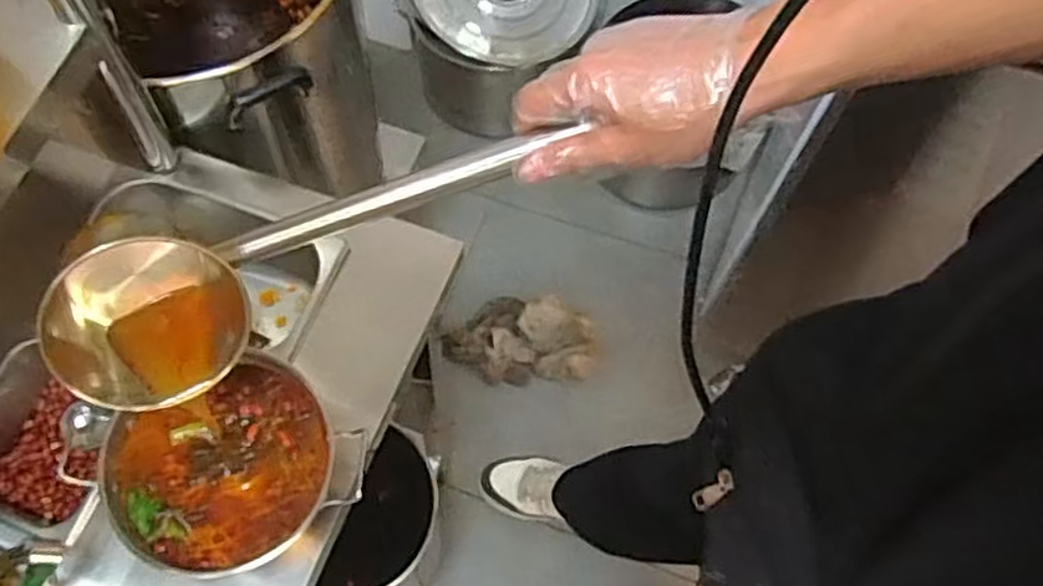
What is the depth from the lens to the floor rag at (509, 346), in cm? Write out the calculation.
Edge pixels: (441, 341), (597, 341)
Real size parallel to the image plane ≈ 29.5 cm
Size in the image = 597 − 441 = 156 px
Focal length ≈ 830 px
Depth = focal length × real size / size in the image = 830 × 29.5 / 156 = 157.0 cm
